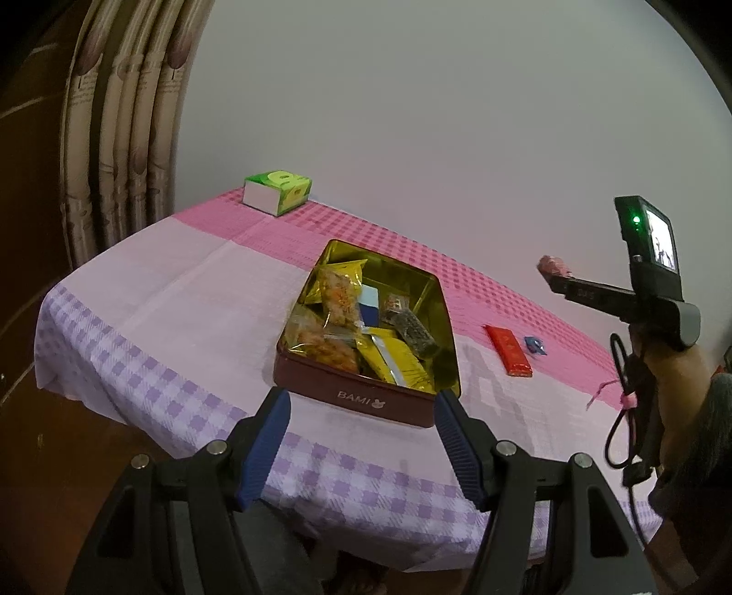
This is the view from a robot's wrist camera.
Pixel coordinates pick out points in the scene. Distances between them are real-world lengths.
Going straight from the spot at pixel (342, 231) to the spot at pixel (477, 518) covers 21.0 inches.
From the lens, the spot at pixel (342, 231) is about 22.0 inches away.
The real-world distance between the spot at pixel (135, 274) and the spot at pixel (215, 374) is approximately 8.0 inches.
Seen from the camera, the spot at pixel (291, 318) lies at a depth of 9.9 inches.
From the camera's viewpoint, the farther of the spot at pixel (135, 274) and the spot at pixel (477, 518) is the spot at pixel (135, 274).
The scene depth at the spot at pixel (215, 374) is 9.3 inches.
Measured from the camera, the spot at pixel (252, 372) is 9.9 inches away.
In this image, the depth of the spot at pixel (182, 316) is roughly 10.6 inches.
